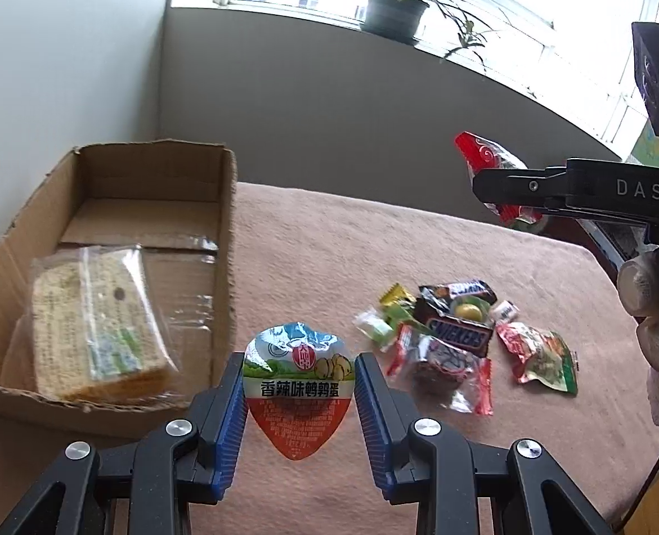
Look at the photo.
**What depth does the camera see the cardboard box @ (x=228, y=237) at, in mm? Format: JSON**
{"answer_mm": 220}

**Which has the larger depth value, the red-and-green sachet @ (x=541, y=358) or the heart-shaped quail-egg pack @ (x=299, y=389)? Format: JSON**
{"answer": "red-and-green sachet"}

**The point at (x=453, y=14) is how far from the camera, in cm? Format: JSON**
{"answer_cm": 57.8}

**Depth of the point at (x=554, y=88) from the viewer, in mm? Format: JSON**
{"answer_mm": 1469}

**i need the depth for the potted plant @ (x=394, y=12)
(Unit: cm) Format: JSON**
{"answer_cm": 60.3}

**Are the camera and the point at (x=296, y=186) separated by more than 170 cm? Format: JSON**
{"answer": false}

